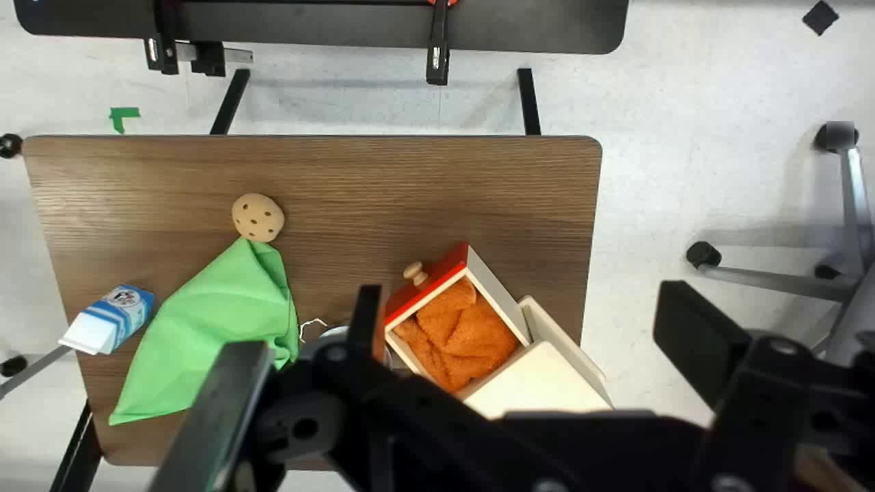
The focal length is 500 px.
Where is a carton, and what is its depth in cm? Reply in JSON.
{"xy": [115, 318], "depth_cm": 52.0}
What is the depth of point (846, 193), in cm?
110.3
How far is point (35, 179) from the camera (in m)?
0.55
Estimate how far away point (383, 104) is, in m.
1.16
